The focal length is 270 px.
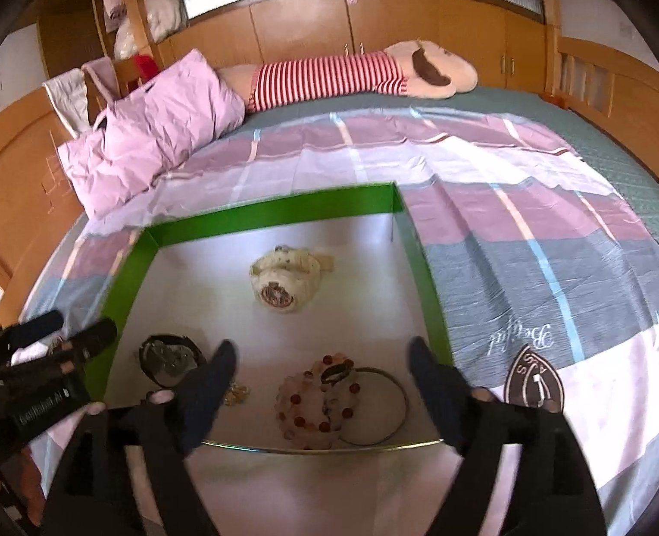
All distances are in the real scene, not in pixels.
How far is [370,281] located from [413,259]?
2.54 inches

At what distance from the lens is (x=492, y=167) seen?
360 mm

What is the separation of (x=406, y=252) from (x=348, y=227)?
73 mm

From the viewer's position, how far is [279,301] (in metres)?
0.229

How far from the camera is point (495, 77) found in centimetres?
84.7

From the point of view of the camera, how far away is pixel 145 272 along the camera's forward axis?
246 millimetres

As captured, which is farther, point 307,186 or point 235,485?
point 307,186

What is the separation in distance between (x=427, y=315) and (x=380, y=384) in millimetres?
66

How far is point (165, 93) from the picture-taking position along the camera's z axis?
0.513 meters

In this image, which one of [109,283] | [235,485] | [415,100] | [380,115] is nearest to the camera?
[235,485]

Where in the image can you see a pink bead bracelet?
[316, 405]

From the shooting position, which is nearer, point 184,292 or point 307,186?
point 184,292

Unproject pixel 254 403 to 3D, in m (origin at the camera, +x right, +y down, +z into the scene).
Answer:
(-0.059, 0.107, 0.185)

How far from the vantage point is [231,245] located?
0.276 meters

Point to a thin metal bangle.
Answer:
(393, 409)

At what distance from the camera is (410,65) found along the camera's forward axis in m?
0.665

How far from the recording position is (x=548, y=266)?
223 millimetres

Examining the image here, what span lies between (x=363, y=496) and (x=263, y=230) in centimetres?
25.1

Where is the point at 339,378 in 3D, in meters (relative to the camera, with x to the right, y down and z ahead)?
(0.008, 0.081, 0.184)
